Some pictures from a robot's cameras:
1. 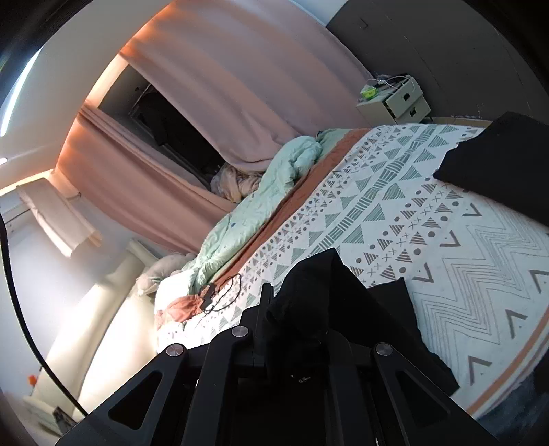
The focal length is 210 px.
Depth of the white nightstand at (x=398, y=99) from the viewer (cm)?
103.0 centimetres
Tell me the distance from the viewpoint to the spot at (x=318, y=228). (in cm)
70.8 centimetres
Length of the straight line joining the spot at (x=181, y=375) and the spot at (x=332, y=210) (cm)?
69.1 centimetres
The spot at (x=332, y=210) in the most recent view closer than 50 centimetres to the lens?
no
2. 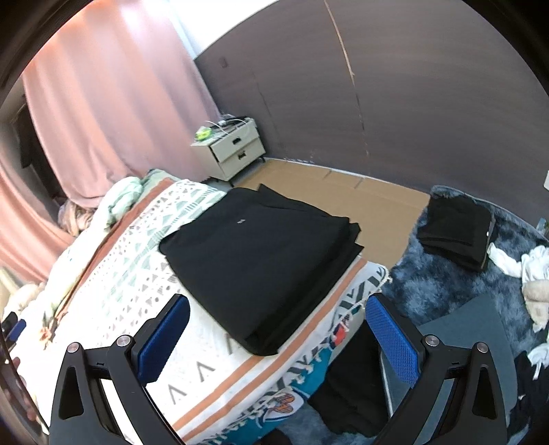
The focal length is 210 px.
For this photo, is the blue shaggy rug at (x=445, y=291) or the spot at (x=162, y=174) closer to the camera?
the blue shaggy rug at (x=445, y=291)
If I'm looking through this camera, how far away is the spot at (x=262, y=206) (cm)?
42.0 centimetres
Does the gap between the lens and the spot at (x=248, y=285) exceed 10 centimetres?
yes
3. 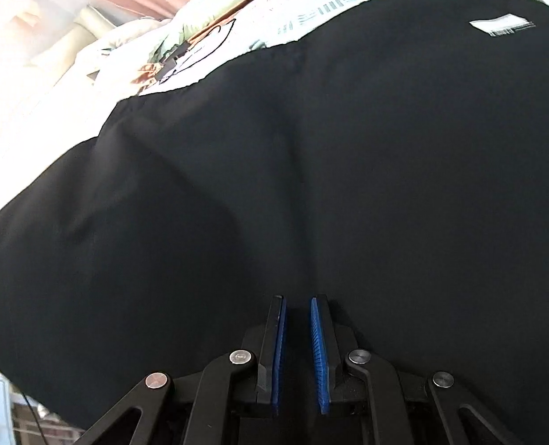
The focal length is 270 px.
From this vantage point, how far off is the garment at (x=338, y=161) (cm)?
14.1 centimetres
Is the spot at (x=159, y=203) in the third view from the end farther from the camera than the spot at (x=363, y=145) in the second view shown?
yes
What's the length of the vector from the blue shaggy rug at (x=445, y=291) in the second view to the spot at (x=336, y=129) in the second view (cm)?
98.1 centimetres
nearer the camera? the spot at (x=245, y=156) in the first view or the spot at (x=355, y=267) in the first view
the spot at (x=355, y=267) in the first view
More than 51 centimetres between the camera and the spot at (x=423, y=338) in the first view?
no
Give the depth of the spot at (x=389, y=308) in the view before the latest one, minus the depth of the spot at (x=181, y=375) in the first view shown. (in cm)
3.8 centimetres
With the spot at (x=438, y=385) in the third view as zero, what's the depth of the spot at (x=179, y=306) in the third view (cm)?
7.9 centimetres
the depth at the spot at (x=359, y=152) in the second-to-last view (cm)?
105.6 centimetres
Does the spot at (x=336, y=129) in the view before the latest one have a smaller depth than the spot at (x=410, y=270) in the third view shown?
no
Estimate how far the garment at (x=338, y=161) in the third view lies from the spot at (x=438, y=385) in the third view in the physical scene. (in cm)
11.6 centimetres
